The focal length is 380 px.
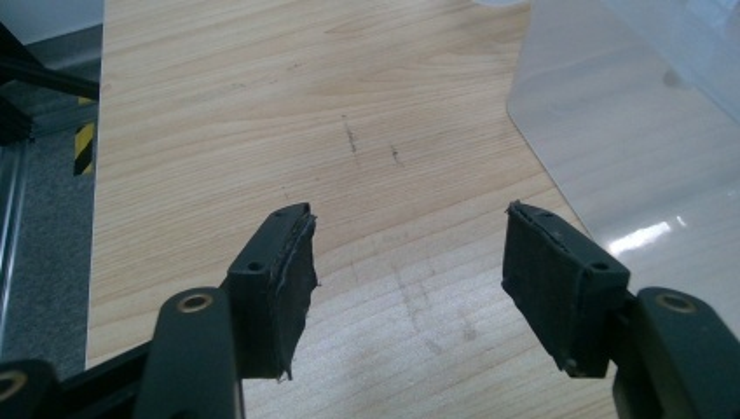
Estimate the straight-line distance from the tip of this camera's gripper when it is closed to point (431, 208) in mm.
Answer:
84

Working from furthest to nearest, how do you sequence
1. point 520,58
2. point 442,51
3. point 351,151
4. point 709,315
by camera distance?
1. point 442,51
2. point 351,151
3. point 520,58
4. point 709,315

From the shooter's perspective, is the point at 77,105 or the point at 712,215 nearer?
the point at 712,215

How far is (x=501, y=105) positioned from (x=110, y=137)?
24.2 cm

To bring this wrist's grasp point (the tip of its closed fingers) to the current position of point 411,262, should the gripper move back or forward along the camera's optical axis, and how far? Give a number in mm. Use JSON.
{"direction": "forward", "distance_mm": 68}

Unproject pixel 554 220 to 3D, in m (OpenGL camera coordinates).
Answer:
(0.043, -0.003, -0.090)

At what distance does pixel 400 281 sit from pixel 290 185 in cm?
8.1

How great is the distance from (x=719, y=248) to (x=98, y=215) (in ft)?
0.911

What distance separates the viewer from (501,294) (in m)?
0.170

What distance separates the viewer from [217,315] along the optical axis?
6.4 centimetres

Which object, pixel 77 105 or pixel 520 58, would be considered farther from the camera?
pixel 77 105

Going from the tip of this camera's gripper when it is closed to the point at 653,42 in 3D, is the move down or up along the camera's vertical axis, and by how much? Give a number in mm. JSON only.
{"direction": "up", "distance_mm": 58}

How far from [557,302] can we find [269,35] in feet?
0.870

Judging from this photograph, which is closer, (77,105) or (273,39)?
(273,39)

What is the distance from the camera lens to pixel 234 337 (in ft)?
0.207

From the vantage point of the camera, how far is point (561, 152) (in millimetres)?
181

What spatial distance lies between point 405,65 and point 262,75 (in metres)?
0.095

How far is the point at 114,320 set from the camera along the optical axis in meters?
0.180

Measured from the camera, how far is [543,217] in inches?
3.61

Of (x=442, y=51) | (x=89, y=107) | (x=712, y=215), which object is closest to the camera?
(x=712, y=215)

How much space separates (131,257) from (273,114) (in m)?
0.112

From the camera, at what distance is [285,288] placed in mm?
76

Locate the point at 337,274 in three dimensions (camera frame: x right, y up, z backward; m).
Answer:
(-0.016, -0.032, -0.182)

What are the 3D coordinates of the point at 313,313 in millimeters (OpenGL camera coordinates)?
(-26, -48, -174)

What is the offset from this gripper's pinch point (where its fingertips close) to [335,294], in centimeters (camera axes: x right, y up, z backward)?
(-2.6, -3.3, -6.4)

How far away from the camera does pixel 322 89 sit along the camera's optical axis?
0.791 feet

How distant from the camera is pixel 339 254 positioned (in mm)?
187
